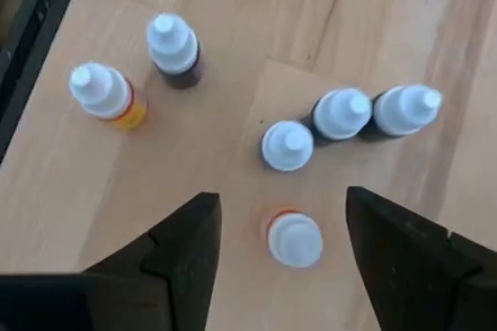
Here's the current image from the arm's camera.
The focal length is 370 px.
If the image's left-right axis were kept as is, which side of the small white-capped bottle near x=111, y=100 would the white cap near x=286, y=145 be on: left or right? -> right
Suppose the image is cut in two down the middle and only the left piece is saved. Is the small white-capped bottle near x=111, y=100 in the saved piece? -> yes
